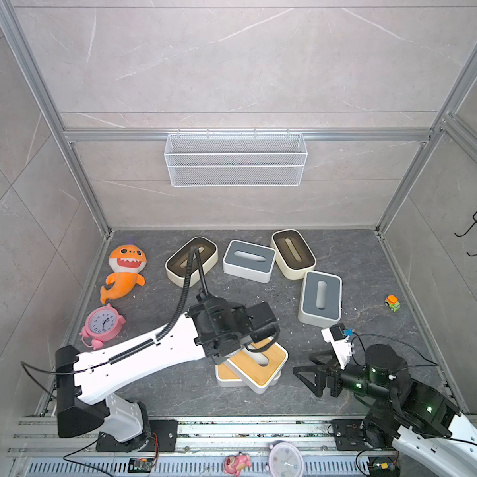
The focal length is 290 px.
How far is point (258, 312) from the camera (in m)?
0.506
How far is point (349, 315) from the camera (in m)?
0.982
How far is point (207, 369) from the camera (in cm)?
86.2
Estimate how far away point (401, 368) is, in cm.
52.7
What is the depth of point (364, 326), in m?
0.957
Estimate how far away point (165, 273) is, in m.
1.042
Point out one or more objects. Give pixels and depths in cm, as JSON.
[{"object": "cream tissue box brown lid", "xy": [295, 258], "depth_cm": 105.6}, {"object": "white tissue box grey lid", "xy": [249, 261], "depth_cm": 105.6}, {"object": "small green orange toy car", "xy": [392, 301], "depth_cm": 98.1}]
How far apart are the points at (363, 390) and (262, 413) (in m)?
0.302
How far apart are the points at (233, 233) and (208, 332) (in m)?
0.817
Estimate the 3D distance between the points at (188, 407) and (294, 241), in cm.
67.2
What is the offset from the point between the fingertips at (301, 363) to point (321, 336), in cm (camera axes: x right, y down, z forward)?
3.3, -7.9, -5.1
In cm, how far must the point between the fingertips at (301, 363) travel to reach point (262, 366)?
10.5
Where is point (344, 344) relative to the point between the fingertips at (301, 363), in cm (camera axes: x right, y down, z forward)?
7.9, -6.8, -6.7
